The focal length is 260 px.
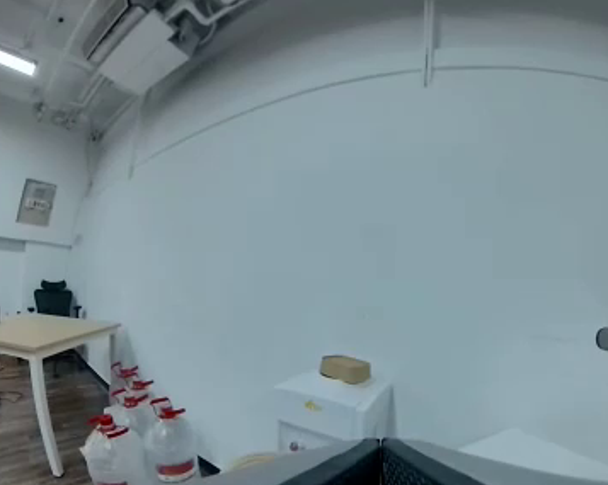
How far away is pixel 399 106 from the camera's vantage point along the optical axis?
105.8cm

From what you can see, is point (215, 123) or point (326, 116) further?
point (215, 123)

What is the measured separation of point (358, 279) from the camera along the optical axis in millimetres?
951

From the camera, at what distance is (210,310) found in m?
1.391

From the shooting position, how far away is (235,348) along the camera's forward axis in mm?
1232

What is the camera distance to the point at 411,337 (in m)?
0.784

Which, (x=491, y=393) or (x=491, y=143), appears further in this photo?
(x=491, y=143)

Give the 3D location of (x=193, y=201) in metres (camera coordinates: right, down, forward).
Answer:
(-0.696, -0.269, 1.704)

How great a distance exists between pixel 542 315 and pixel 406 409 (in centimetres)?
58.3

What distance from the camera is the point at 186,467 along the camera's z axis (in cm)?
103.2

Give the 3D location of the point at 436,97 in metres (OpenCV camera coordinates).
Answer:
(0.507, -0.643, 0.973)

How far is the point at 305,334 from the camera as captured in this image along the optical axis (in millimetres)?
1025

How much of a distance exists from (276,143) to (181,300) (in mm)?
1040

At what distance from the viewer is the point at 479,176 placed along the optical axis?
0.797 meters

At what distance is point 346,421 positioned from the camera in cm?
55.9

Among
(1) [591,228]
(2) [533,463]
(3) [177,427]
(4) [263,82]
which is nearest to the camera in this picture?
(2) [533,463]

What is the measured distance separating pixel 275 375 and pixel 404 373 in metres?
0.588

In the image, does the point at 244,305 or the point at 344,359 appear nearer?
the point at 344,359

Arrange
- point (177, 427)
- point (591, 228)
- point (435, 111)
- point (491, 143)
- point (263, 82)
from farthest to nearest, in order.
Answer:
point (263, 82) > point (177, 427) > point (435, 111) > point (491, 143) > point (591, 228)

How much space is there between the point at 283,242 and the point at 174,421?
1.051 m

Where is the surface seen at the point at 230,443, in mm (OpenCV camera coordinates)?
(-465, 1027, 1152)

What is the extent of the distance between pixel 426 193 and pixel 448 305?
424mm

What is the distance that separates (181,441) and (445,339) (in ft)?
4.507
